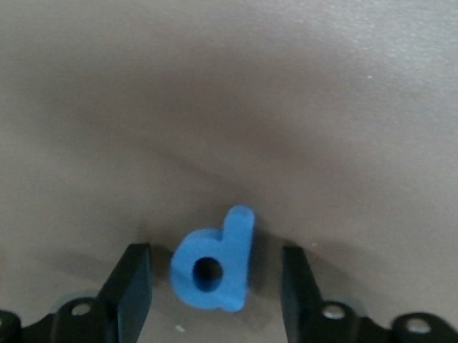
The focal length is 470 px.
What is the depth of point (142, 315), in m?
0.153
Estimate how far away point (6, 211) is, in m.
0.157
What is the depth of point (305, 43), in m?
0.144
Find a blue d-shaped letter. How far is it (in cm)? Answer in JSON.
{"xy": [209, 264], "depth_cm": 15.5}
